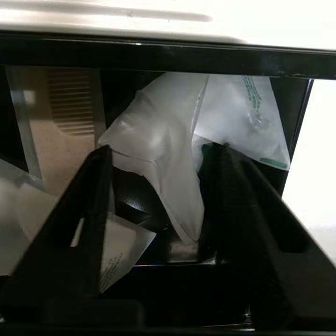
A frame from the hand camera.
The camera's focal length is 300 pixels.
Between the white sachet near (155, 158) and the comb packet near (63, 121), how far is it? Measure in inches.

1.7 inches.

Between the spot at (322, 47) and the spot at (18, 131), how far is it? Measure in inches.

4.8 inches.

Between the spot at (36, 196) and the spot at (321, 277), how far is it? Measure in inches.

4.5 inches.

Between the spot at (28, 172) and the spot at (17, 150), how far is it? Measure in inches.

0.4 inches.

